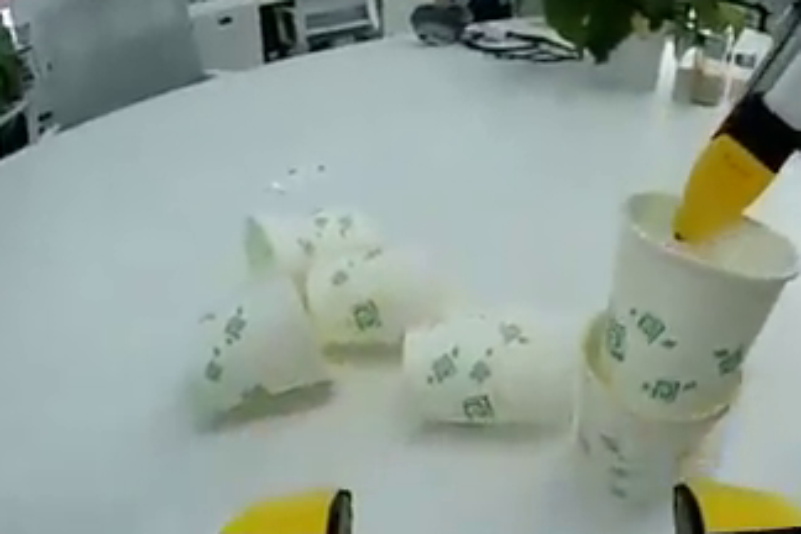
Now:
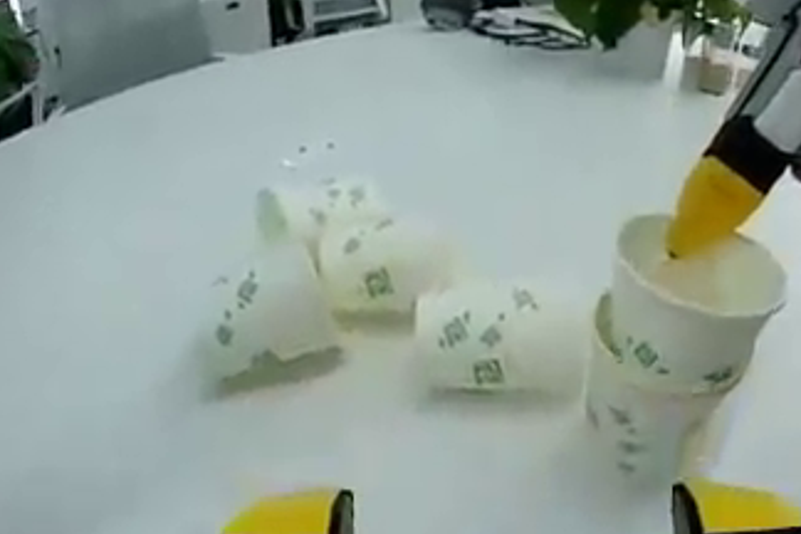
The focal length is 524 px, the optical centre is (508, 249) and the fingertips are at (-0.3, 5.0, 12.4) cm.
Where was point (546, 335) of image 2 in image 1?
[535, 368]
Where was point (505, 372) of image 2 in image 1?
[495, 406]
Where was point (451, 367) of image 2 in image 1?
[441, 402]
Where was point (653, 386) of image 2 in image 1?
[647, 412]
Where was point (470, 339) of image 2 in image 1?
[460, 375]
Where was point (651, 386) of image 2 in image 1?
[645, 412]
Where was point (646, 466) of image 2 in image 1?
[639, 490]
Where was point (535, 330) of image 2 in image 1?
[524, 363]
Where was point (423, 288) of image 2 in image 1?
[412, 323]
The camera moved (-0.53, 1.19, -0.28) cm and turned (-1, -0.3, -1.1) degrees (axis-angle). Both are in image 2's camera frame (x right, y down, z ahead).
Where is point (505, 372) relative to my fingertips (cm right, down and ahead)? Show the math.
Same point in image 1: (495, 406)
Lens distortion: too large to triangulate
Depth by eye ≈ 25.9 cm
Right of the camera = (x − centre x) × depth / focal length = (505 − 508) × 25.9 / 524 = -0.1 cm
Down from the camera = (y − centre y) × depth / focal length = (372 − 249) × 25.9 / 524 = 6.1 cm
From the fingertips = (right, down, depth) − fingertips = (-0.1, 6.1, 25.9) − (-0.3, 5.0, 12.4) = (0.2, 1.1, 13.5) cm
Is that point where the fingertips would close? no
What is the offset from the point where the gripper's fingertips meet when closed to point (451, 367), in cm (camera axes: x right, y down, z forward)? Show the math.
Same point in image 1: (441, 402)
Lens distortion: too large to triangulate
Depth by eye ≈ 26.1 cm
Right of the camera = (x − centre x) × depth / focal length = (451 − 508) × 26.1 / 524 = -2.8 cm
Down from the camera = (y − centre y) × depth / focal length = (367 − 249) × 26.1 / 524 = 5.9 cm
From the fingertips = (right, down, depth) − fingertips = (-2.8, 5.9, 26.1) − (-0.3, 5.0, 12.4) = (-2.5, 0.9, 13.7) cm
Is that point where the fingertips would close? no
